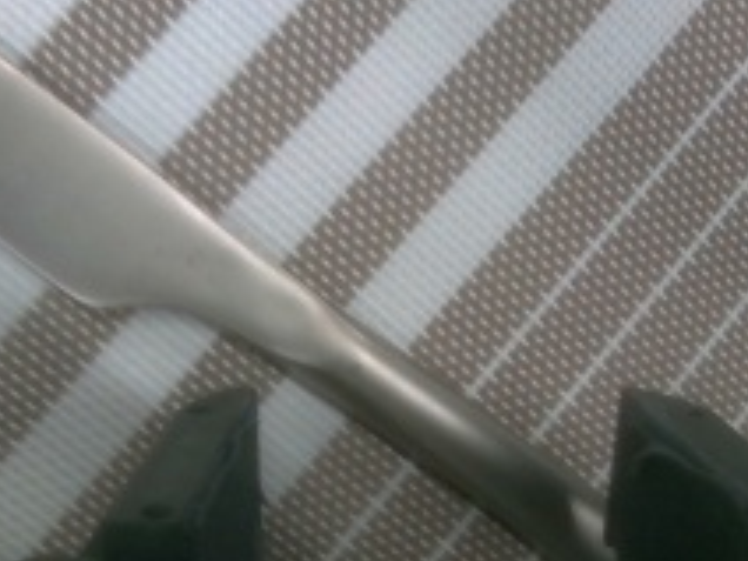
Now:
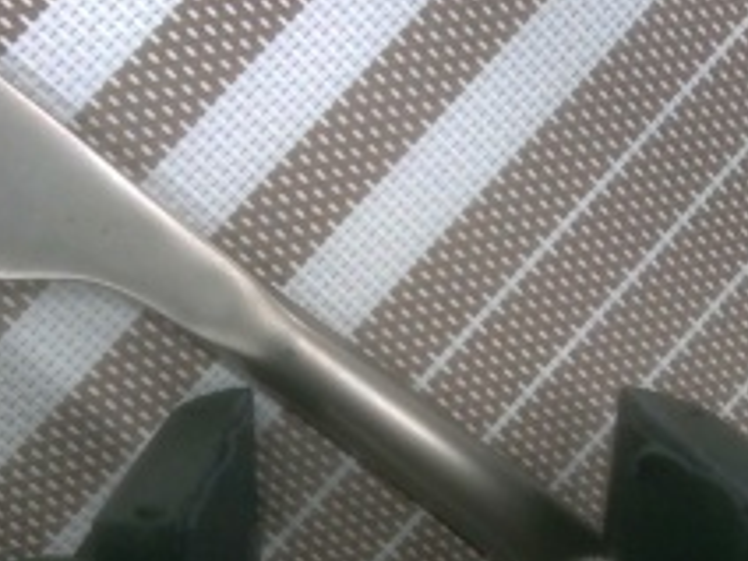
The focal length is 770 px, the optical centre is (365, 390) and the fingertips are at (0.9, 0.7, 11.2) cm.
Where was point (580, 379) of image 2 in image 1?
[615, 385]
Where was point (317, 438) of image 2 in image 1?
[379, 444]
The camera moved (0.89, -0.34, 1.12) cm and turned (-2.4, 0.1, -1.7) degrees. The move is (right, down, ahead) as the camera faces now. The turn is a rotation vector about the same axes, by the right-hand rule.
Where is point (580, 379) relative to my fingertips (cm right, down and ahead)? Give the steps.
Match in image 1: (615, 385)
Lens distortion: small
Without the rotation = (615, 385) rotated by (2.4, -0.1, 1.7) degrees = (614, 360)
Parallax in x = 614 - 580 = 34 px
Pixels from centre = 614 - 365 = 249 px
Depth = (focal length * move right - pixels from centre * move ahead) / parallax = (770 * 0.89 - 249 * 1.12) / 34 = (685.3 - 278.88) / 34 = 406.42 / 34 = 12.0 cm
Right of the camera = (x - centre x) * depth / focal length = (580 - 365) * 12.0 / 770 = 3.4 cm
Down from the camera = (y - centre y) * depth / focal length = (379 - 390) * 12.0 / 770 = -0.2 cm
From the fingertips = (right, down, depth) - fingertips = (3.4, -0.2, 12.0) - (0.9, 0.7, 11.2) = (2.5, -0.9, 0.8) cm
Between the fingers? maybe
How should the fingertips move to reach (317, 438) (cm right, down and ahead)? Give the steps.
Match in image 1: (379, 444)
Lens distortion: small
Without the rotation = (379, 444) rotated by (2.4, -0.1, 1.7) degrees = (377, 412)
Parallax in x = 377 - 317 = 60 px
Pixels from centre = 377 - 365 = 12 px
Depth = (focal length * move right - pixels from centre * move ahead) / parallax = (770 * 0.89 - 12 * 1.12) / 60 = (685.3 - 13.44) / 60 = 671.86 / 60 = 11.2 cm
Right of the camera = (x - centre x) * depth / focal length = (317 - 365) * 11.2 / 770 = -0.7 cm
Down from the camera = (y - centre y) * depth / focal length = (438 - 390) * 11.2 / 770 = 0.7 cm
From the fingertips = (right, down, depth) - fingertips = (-0.7, 0.7, 11.2) - (0.9, 0.7, 11.2) = (-1.6, 0.0, 0.0) cm
Between the fingers? yes
